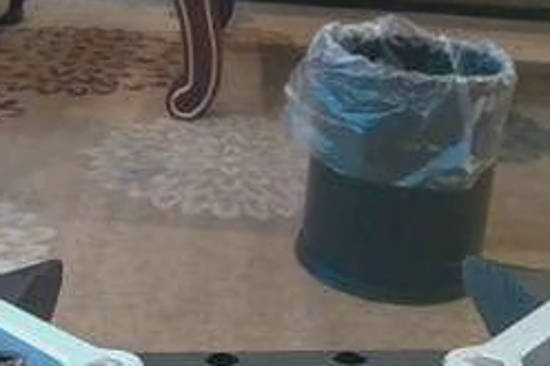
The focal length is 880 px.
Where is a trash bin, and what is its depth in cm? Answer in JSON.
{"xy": [398, 107], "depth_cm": 92.6}
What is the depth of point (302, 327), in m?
0.927
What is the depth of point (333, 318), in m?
0.946
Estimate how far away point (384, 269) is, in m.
0.983
